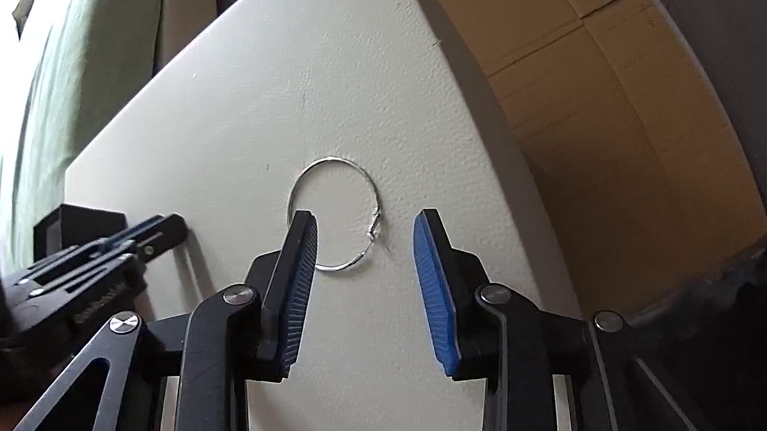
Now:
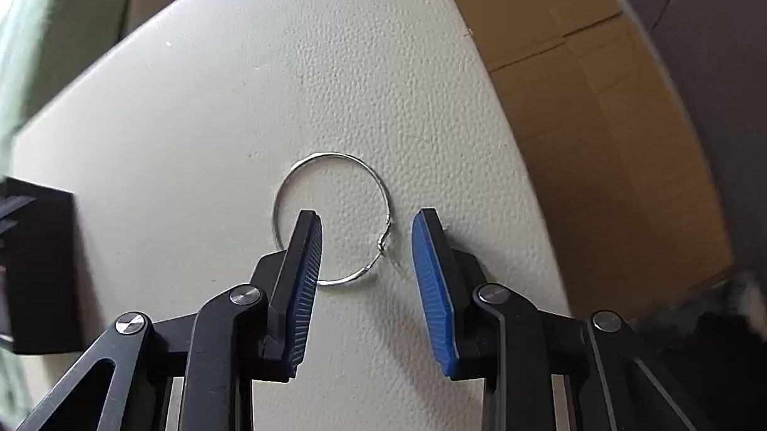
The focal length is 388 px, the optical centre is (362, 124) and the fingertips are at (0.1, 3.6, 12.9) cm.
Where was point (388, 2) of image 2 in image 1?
[370, 23]
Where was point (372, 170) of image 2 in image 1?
[362, 170]
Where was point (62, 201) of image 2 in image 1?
[113, 221]
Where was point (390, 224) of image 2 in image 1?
[378, 215]
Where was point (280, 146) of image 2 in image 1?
[288, 157]
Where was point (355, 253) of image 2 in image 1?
[352, 241]
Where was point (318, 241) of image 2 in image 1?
[312, 241]
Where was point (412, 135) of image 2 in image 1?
[393, 137]
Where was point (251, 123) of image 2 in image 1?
[265, 140]
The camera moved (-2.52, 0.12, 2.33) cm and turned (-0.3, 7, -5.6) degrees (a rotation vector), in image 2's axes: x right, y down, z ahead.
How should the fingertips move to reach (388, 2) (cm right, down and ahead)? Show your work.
Match in image 1: (370, 23)
Lens distortion: small
Without the rotation = (370, 23) rotated by (0.3, -7, 5.6) degrees = (333, 19)
Disparity in x = 333 - 388 = -55 px
Pixels from centre = 333 - 362 = -29 px
Depth = (focal length · move right - pixels from centre · move ahead) / disparity = (388 · (-2.52) - (-29) · 2.33) / (-55) = (-977.76 - (-67.57)) / (-55) = -910.19 / (-55) = 16.5 cm
Right of the camera ≈ 1.2 cm
Down from the camera ≈ -5.4 cm
From the fingertips = (right, down, depth) - fingertips = (1.2, -5.4, 16.5) - (0.1, 3.6, 12.9) = (1.1, -9.0, 3.6) cm
Is that point where the fingertips would close? no
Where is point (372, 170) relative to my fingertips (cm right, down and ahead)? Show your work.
Match in image 1: (362, 170)
Lens distortion: small
Without the rotation = (362, 170) rotated by (0.3, -7, 5.6) degrees = (310, 166)
Disparity in x = 310 - 372 = -62 px
Pixels from centre = 310 - 362 = -52 px
Depth = (focal length · move right - pixels from centre · move ahead) / disparity = (388 · (-2.52) - (-52) · 2.33) / (-62) = (-977.76 - (-121.16)) / (-62) = -856.6 / (-62) = 13.8 cm
Right of the camera = (x - centre x) · depth / focal length = (372 - 362) · 13.8 / 388 = 0.4 cm
Down from the camera = (y - centre y) · depth / focal length = (170 - 124) · 13.8 / 388 = 1.6 cm
From the fingertips = (right, down, depth) - fingertips = (0.4, 1.6, 13.8) - (0.1, 3.6, 12.9) = (0.3, -2.0, 0.9) cm
Is that point where the fingertips would close? maybe
